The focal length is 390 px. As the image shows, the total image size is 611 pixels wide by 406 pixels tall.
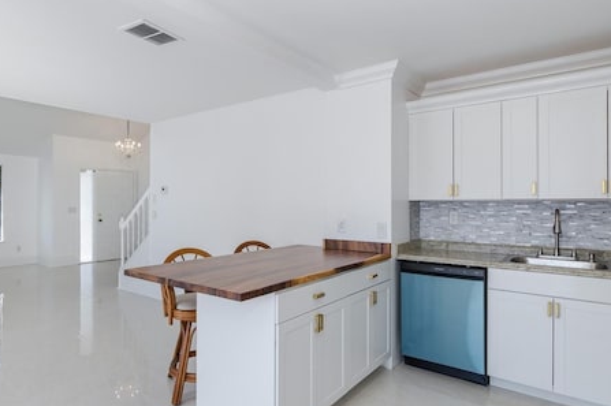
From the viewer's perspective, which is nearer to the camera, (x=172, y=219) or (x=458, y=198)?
(x=458, y=198)

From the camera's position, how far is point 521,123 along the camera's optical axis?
130 inches

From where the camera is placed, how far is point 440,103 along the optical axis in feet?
11.8

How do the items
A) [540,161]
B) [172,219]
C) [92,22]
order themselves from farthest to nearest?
[172,219]
[540,161]
[92,22]

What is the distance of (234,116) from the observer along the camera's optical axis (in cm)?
471

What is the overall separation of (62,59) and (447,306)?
369cm

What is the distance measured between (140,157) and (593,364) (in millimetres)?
9163

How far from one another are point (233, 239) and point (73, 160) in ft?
18.5

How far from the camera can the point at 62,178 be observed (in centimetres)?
793

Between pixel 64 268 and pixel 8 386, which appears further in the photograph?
pixel 64 268

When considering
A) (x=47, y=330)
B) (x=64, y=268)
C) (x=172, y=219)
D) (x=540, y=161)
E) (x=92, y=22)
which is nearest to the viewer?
(x=92, y=22)

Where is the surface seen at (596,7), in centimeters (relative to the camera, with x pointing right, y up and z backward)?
(176, 119, -261)

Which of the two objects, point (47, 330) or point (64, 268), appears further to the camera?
point (64, 268)

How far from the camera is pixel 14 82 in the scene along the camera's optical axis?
350 centimetres

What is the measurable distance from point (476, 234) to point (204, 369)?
2.68 meters

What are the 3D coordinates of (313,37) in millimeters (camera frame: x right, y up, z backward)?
(46, 1192, -2856)

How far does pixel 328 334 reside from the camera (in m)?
2.49

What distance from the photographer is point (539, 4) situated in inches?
100

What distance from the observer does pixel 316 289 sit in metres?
2.37

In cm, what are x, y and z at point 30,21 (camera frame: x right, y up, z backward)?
(-178, 118, -236)

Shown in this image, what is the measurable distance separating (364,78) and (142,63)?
6.28 feet

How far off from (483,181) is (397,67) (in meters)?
1.19

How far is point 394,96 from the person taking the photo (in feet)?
11.5
